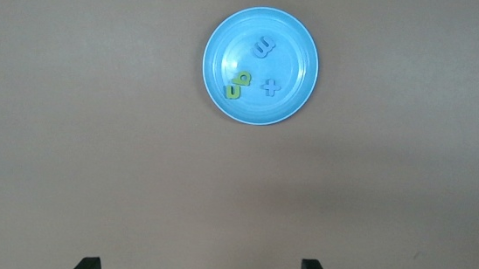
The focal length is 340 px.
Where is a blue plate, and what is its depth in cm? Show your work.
Pixel: (260, 57)
Edges: (260, 7), (260, 124)
Size in pixels = 124 - 7 = 117 px
True size ≈ 19.9 cm
Distance = focal length × true size / size in pixels = 340 × 19.9 / 117 = 57.8 cm
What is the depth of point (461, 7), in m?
0.580
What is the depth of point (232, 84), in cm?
60.9
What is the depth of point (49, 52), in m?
0.616
